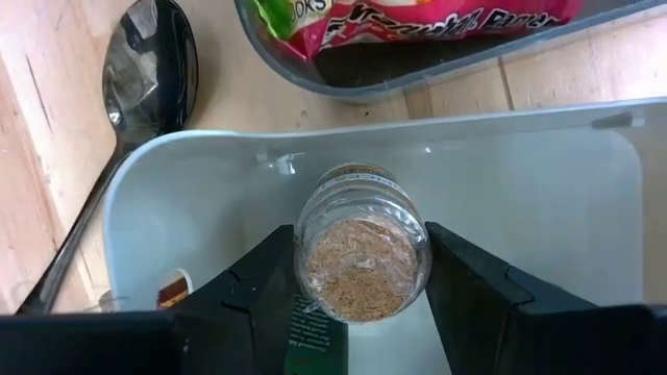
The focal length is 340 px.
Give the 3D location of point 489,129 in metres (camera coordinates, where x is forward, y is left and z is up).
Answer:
(0.140, -0.066, 0.023)

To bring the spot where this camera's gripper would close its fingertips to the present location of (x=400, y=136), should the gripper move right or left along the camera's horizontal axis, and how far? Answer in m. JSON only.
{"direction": "right", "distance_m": 0.019}

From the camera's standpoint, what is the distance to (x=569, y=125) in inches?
5.48

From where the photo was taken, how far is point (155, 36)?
0.121 meters

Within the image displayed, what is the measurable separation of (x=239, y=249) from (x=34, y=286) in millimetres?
114

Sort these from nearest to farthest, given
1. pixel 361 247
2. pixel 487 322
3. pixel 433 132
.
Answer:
pixel 487 322 → pixel 361 247 → pixel 433 132

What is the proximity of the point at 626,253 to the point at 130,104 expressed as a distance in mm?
216

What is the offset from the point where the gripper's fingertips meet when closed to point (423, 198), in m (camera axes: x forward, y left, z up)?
(0.039, -0.030, 0.012)

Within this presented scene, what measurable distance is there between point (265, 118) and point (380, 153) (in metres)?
0.054

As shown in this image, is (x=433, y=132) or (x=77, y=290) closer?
(x=433, y=132)

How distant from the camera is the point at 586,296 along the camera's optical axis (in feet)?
0.492

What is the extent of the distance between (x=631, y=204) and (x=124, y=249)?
0.188 metres

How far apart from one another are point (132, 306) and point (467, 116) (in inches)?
5.38

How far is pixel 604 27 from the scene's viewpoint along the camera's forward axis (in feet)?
0.455

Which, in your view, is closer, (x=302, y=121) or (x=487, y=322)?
(x=487, y=322)

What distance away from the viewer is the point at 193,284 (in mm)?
107

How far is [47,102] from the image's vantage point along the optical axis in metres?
0.157

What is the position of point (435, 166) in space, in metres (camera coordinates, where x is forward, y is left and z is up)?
(0.146, -0.045, 0.008)

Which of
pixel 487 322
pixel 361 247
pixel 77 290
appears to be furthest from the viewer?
pixel 77 290

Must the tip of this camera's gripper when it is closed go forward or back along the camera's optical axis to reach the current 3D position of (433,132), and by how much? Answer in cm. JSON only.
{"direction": "forward", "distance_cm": 3.0}

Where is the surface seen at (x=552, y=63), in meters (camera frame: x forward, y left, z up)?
(0.141, -0.094, 0.051)

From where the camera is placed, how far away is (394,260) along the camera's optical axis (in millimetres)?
87

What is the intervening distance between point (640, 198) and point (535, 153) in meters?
0.048

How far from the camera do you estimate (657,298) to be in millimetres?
140

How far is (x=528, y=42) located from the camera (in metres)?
0.140

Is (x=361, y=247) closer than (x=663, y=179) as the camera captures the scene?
Yes

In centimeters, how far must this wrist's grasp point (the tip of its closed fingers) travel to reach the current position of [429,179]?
5.4
